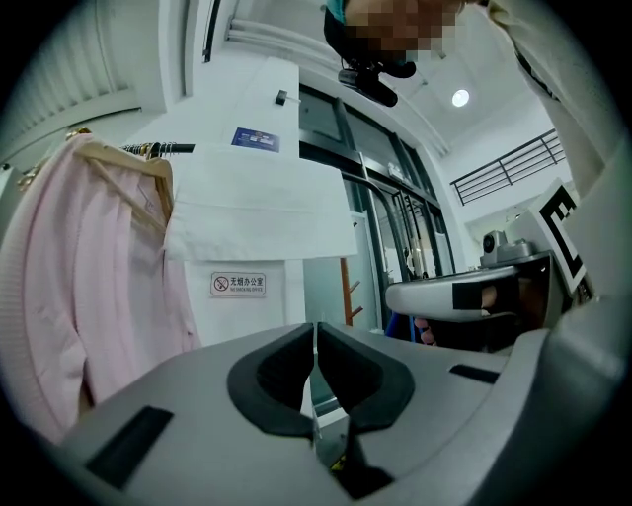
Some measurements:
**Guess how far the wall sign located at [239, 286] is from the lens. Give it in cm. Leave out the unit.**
61.3

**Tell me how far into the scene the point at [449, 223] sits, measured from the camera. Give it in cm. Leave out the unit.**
267.2

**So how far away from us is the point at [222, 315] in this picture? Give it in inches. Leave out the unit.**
21.6

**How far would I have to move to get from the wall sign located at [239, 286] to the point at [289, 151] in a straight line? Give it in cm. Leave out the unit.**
88.7

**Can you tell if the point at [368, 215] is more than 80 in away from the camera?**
no

